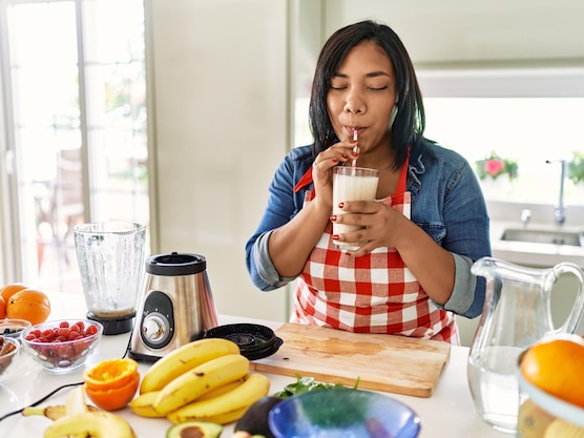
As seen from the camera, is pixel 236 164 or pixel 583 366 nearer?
pixel 583 366

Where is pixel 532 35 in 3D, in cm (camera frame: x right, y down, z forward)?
(91, -69, 212)

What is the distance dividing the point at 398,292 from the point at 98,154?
2.20 metres

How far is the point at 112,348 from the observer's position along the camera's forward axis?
1.20 metres

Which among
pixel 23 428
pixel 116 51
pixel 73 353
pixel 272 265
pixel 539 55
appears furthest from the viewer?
pixel 116 51

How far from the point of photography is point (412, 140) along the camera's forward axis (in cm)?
139

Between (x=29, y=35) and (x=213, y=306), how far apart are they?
8.61 feet

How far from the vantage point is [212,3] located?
239cm

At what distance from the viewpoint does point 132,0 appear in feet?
9.36

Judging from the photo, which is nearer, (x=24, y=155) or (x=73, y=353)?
(x=73, y=353)

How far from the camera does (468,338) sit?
2.15 meters

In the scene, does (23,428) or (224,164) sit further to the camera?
(224,164)

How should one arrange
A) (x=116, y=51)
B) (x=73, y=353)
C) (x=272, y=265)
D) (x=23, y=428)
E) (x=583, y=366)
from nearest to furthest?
(x=583, y=366) → (x=23, y=428) → (x=73, y=353) → (x=272, y=265) → (x=116, y=51)

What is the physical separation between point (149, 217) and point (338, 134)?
1499 mm

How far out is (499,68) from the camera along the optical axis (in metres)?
2.20

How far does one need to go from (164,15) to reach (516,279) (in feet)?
6.89

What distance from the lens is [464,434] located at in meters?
0.85

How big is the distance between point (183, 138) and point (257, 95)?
40 centimetres

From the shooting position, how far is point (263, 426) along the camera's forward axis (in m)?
0.73

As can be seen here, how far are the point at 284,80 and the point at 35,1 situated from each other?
1.63 meters

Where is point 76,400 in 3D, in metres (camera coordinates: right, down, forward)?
(-0.34, 0.28, 0.89)

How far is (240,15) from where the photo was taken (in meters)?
2.35

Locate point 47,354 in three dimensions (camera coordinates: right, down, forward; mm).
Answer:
(-450, 250, 1052)
